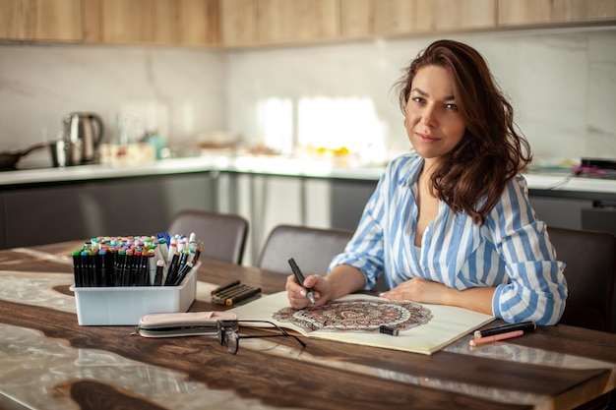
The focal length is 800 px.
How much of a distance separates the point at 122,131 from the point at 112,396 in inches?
151

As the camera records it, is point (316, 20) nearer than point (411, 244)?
No

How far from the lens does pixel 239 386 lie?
4.22 ft

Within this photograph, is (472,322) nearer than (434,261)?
Yes

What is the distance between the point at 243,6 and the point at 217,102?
33.5 inches

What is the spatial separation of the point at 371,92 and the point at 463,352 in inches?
136

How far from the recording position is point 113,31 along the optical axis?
460 centimetres

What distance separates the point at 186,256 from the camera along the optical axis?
1725 millimetres

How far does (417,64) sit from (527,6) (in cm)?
199

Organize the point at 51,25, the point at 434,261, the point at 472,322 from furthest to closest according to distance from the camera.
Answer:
the point at 51,25, the point at 434,261, the point at 472,322

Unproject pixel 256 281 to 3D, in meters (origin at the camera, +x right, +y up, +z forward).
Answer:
(-0.13, -0.20, 2.06)

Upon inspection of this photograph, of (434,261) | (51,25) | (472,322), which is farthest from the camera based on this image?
(51,25)

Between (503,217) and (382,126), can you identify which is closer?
(503,217)

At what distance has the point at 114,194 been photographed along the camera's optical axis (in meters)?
4.30

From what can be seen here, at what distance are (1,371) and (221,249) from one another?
1286 millimetres

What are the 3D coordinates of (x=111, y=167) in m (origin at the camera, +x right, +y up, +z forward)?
(-1.05, 0.20, 4.30)

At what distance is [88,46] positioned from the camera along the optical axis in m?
4.79

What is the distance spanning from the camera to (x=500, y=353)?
1.45 meters

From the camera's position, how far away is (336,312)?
1733mm

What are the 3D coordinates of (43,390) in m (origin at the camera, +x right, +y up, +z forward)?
(-0.42, -0.30, 1.29)

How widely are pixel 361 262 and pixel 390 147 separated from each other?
2.75 metres

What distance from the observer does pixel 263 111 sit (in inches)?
212

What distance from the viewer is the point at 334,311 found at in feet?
5.72
